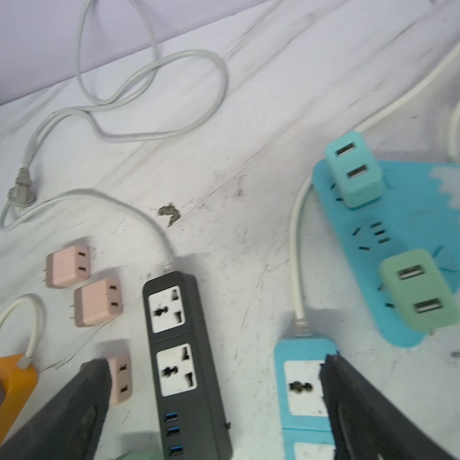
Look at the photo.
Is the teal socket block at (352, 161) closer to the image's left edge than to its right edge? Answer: no
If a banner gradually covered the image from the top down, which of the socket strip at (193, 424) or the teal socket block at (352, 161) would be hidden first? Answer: the teal socket block
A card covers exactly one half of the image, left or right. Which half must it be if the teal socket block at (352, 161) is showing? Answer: left
